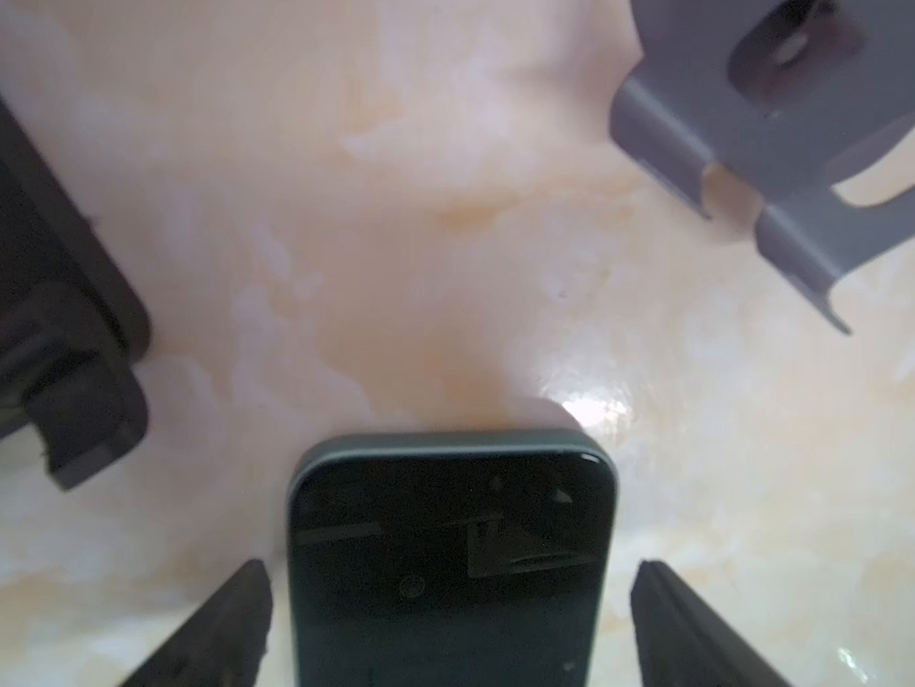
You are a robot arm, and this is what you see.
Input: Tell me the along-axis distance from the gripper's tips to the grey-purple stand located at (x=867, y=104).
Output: 0.01 metres
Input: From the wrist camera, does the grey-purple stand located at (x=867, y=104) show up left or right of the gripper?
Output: Right
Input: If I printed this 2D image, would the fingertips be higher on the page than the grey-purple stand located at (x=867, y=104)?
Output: No
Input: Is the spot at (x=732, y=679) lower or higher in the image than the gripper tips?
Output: Lower
